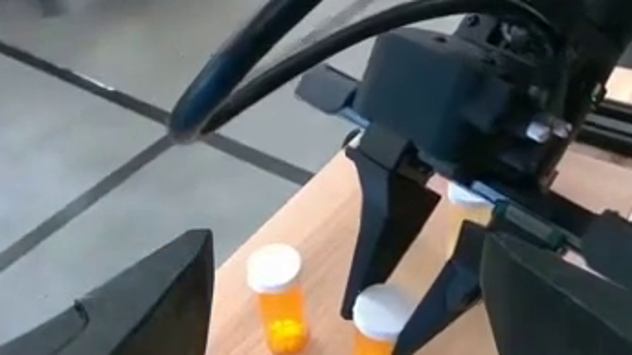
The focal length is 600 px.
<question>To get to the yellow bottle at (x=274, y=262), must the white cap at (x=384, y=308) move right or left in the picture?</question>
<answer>left</answer>
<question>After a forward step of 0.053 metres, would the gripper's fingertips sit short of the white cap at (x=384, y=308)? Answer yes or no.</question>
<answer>yes</answer>
